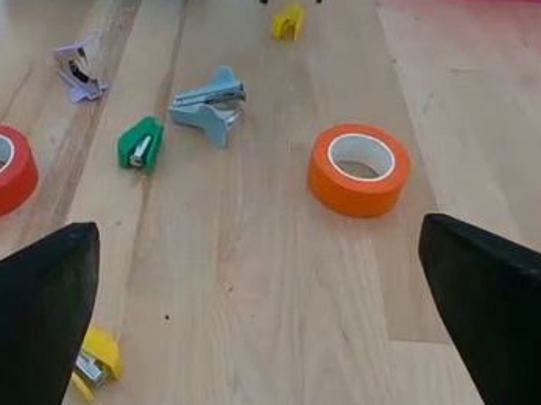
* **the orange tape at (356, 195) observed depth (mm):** 305
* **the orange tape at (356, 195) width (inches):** 2.4
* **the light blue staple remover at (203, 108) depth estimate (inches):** 13.8
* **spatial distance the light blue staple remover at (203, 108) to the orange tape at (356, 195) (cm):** 11.8
